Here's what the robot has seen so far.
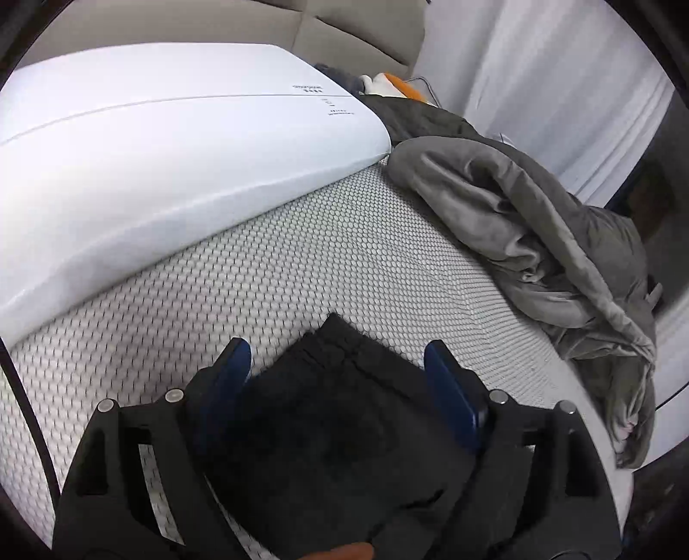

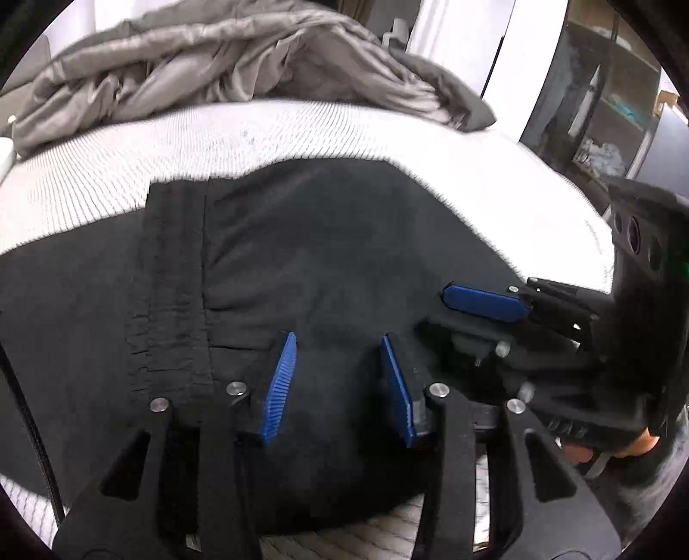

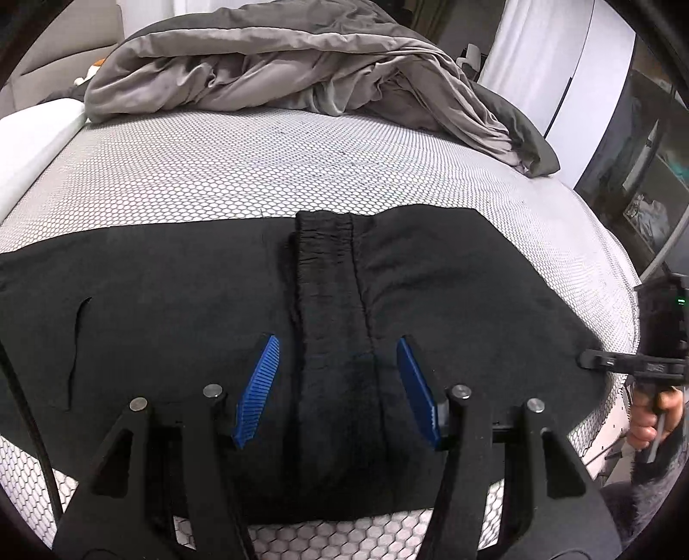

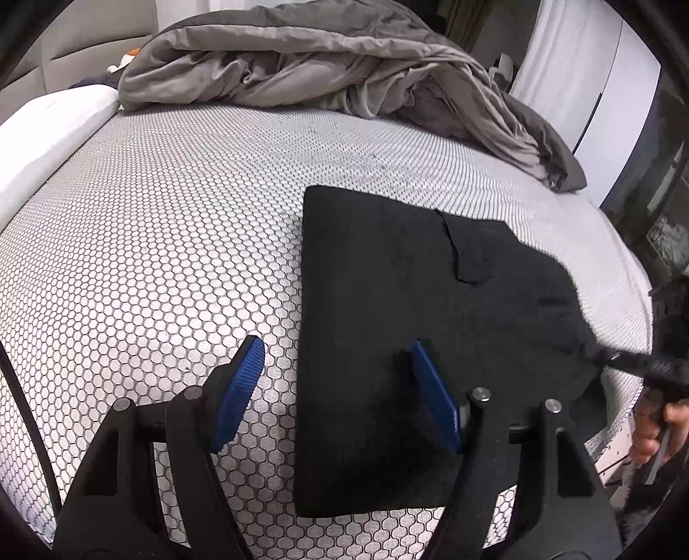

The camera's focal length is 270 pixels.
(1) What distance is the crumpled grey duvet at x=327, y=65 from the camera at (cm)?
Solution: Roughly 43.9 cm from the viewpoint.
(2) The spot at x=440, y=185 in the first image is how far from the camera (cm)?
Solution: About 41.4 cm.
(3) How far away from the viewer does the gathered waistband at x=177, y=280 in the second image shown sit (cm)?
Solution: The depth is 12.9 cm.
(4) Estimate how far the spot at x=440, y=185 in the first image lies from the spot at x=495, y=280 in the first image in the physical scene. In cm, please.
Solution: Looks like 20.9 cm.
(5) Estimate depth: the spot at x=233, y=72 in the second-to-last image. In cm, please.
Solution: It's 40.5 cm away.
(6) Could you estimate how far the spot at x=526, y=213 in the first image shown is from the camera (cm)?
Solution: 34.5 cm.
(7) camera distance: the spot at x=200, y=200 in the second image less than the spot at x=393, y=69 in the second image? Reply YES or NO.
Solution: YES.
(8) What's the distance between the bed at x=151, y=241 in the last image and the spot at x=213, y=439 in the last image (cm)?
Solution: They're about 22.1 cm apart.
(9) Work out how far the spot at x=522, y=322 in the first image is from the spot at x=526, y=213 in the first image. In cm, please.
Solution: 22.7 cm or so.
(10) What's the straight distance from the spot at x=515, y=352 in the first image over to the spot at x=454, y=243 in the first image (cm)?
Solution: approx 23.4 cm
